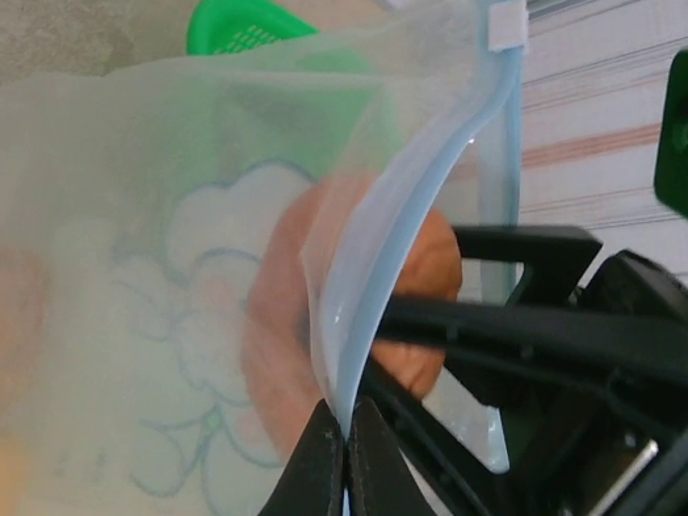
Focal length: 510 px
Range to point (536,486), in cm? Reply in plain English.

The distance between the lens and point (536,486) is 11.7cm.

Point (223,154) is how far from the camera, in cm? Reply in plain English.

Relative to the camera, point (223,154) sits at a depth of 35.5cm.

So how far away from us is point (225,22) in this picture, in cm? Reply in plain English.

The camera sees point (225,22) at a depth of 36.5cm.

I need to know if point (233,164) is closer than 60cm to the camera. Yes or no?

Yes

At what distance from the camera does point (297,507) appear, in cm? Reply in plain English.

The z-distance from the camera to point (297,507) is 6.2cm.

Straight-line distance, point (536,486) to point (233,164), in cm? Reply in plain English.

The distance from point (536,486) to point (233,164) is 29.0cm.

